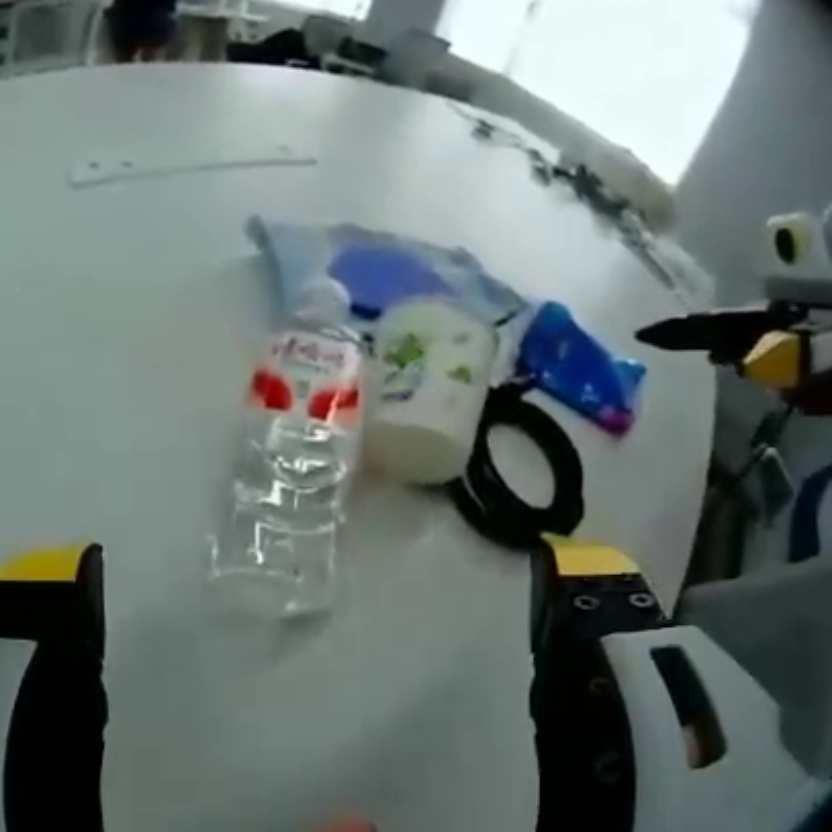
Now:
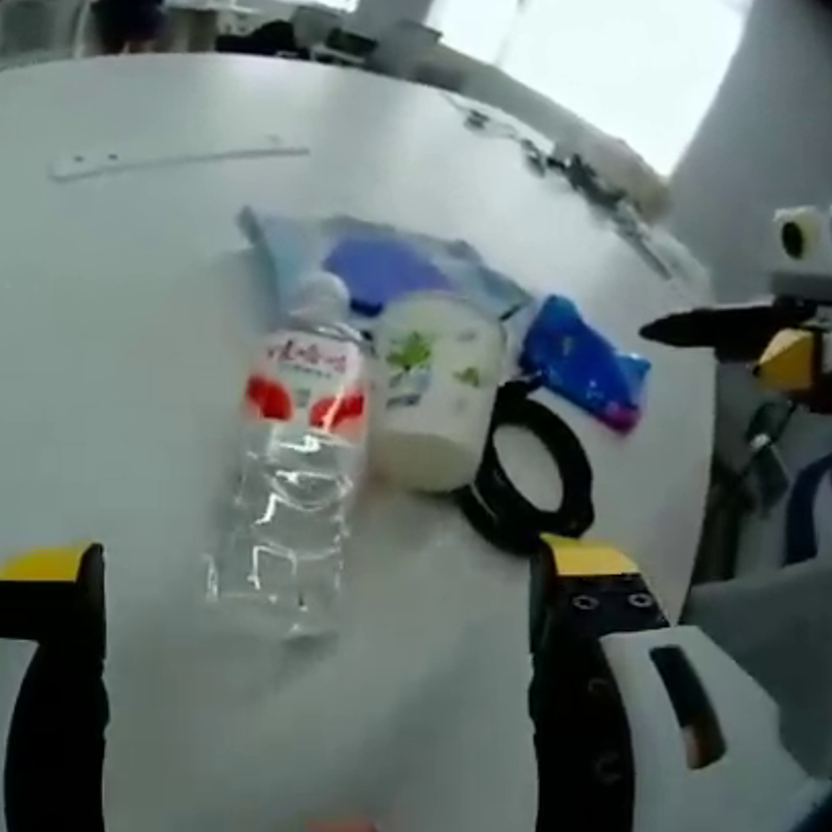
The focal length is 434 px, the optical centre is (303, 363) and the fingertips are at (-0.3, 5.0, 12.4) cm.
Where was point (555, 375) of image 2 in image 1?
[549, 377]
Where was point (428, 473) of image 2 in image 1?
[421, 465]
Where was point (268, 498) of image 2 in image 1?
[271, 483]
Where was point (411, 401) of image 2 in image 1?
[405, 396]
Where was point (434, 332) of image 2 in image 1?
[429, 334]
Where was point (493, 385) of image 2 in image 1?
[484, 383]
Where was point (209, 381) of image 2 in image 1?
[213, 380]
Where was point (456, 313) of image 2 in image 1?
[452, 317]
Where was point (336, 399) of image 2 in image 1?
[333, 393]
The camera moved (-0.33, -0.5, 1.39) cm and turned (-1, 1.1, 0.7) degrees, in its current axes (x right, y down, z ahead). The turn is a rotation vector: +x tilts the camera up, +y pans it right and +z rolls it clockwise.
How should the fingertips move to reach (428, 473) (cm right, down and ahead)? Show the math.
Same point in image 1: (421, 465)
Lens distortion: too large to triangulate
Estimated depth ≈ 18.8 cm
Right of the camera ≈ 5.7 cm
Down from the camera ≈ 5.0 cm
Offset = (right, down, depth) - fingertips = (5.7, 5.0, 18.8) - (-0.3, 5.0, 12.4) = (6.0, 0.0, 6.4) cm
If I closed now, would that point be between the fingertips? no
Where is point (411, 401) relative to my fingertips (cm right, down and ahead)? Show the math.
Same point in image 1: (405, 396)
Lens distortion: small
Corrected for the turn = (405, 396) rotated by (1, -1.1, -0.7) degrees = (396, 387)
Shift in x = 396 - 411 = -15 px
Pixels from centre = 396 - 303 = 93 px
Depth = (focal length × move right - pixels from centre × move ahead) / shift = (434 × (-0.33) - 93 × 1.39) / (-15) = (-143.22 - 129.27) / (-15) = -272.49 / (-15) = 18.2 cm
Right of the camera = (x - centre x) × depth / focal length = (411 - 303) × 18.2 / 434 = 4.5 cm
Down from the camera = (y - centre y) × depth / focal length = (401 - 363) × 18.2 / 434 = 1.6 cm
Offset = (right, down, depth) - fingertips = (4.5, 1.6, 18.2) - (-0.3, 5.0, 12.4) = (4.8, -3.4, 5.8) cm
If I closed now, would that point be between the fingertips? no
